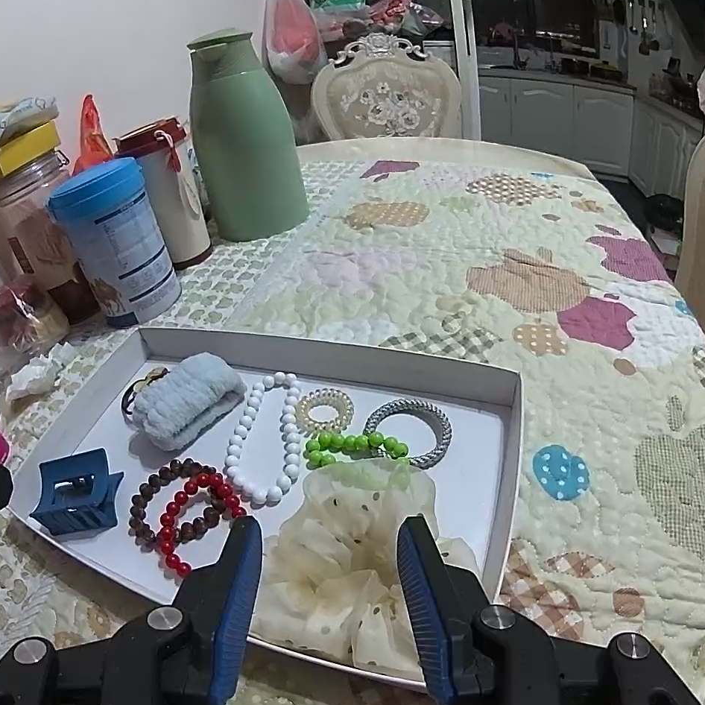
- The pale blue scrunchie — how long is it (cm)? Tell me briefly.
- Maybe 8.1 centimetres.
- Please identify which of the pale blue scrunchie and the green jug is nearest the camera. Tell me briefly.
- The pale blue scrunchie is closest.
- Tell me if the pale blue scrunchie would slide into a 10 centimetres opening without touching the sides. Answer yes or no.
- Yes
